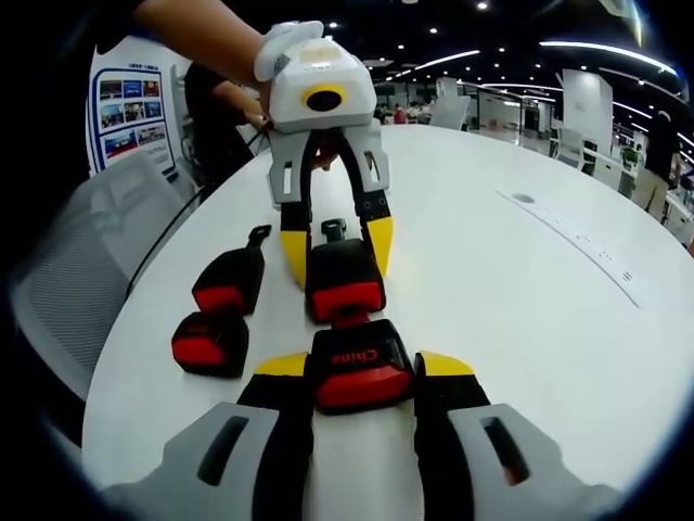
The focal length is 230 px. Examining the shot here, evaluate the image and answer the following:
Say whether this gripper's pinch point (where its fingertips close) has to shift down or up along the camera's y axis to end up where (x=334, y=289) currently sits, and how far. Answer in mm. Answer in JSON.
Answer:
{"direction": "up", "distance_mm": 41}

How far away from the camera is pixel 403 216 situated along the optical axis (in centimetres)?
27.0

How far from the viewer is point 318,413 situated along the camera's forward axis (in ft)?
0.33

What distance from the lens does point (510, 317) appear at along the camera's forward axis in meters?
0.13

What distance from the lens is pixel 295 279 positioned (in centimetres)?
19.4

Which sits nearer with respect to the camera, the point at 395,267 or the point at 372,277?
the point at 372,277

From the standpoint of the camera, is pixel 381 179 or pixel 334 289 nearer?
pixel 334 289

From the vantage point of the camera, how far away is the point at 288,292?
18.1cm

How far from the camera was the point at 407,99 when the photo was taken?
15.387 feet

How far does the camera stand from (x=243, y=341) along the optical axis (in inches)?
5.24

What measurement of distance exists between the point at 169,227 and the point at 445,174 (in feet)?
1.81

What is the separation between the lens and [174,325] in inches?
6.07

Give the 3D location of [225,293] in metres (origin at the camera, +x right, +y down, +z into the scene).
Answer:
(-0.094, 0.028, 0.147)

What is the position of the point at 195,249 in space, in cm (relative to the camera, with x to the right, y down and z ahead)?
(-22.3, -0.9, 26.8)

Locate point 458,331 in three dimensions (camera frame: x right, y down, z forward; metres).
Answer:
(0.067, 0.049, 0.132)

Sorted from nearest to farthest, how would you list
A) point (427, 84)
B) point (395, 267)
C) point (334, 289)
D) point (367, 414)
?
point (367, 414) → point (334, 289) → point (395, 267) → point (427, 84)

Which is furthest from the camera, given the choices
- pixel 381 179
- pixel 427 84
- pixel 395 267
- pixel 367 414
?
pixel 427 84

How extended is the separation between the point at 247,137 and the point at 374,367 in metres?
1.22

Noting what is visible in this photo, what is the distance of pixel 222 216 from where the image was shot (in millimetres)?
355

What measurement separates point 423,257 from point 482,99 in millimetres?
6303

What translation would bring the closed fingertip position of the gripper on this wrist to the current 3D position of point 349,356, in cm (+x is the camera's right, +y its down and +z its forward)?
(-0.6, -1.3, -2.2)

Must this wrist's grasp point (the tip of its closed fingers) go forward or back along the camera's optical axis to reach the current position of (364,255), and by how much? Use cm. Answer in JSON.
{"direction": "forward", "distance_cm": 3.7}

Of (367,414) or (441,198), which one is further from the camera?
(441,198)

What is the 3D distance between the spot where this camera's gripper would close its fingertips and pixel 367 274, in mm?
54

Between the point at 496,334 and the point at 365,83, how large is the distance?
0.18 metres

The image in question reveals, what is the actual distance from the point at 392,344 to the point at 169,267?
0.30 m

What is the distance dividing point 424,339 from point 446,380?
0.06 m
